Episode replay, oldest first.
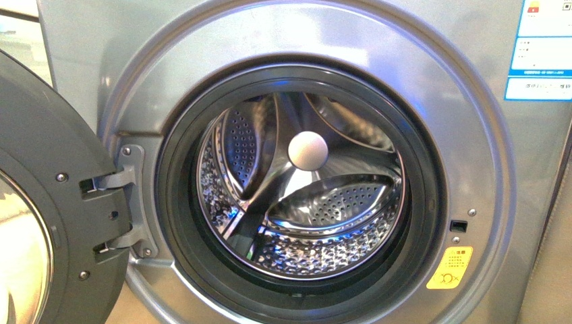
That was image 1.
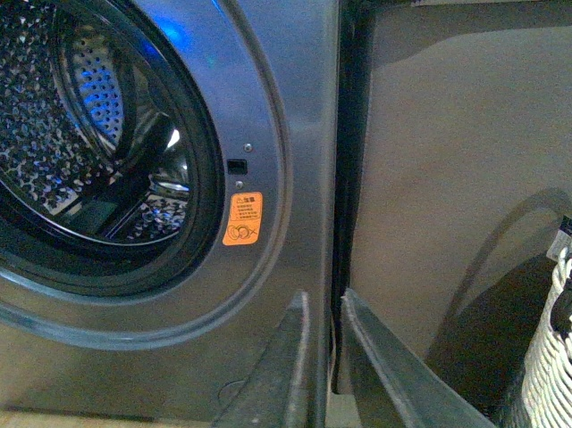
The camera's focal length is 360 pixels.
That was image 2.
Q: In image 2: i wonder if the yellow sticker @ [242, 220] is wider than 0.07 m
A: no
